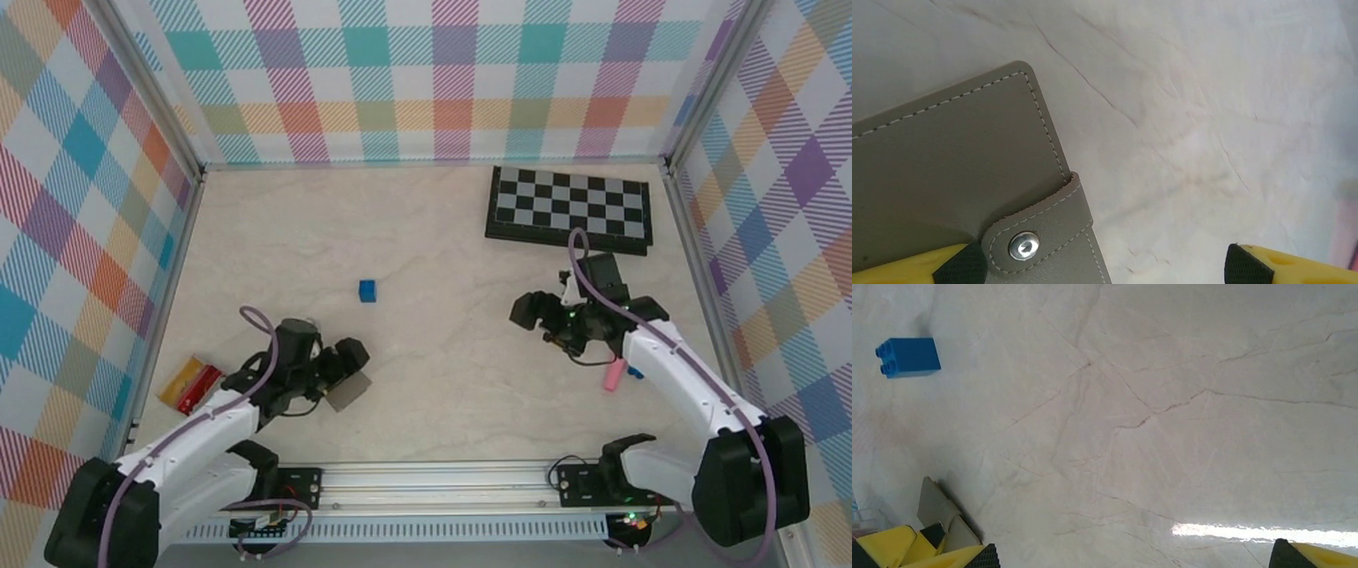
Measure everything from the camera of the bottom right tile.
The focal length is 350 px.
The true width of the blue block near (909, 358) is 35 mm.
